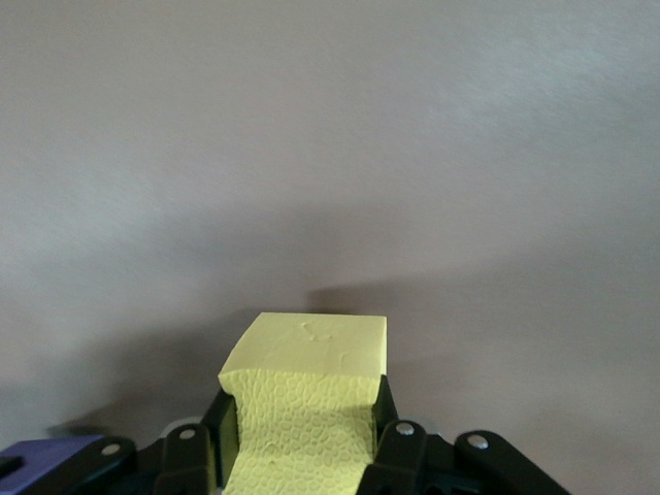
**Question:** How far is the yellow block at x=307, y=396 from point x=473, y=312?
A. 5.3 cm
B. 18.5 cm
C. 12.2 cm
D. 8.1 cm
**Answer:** C

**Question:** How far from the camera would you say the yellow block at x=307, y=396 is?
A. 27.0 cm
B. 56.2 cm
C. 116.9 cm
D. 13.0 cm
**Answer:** D

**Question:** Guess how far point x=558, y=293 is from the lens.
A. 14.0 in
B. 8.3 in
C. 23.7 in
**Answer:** B

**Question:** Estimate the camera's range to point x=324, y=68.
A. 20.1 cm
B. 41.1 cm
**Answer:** A

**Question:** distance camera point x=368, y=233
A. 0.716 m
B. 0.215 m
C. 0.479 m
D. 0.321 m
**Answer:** B

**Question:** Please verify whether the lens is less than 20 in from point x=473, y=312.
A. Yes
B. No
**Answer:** A

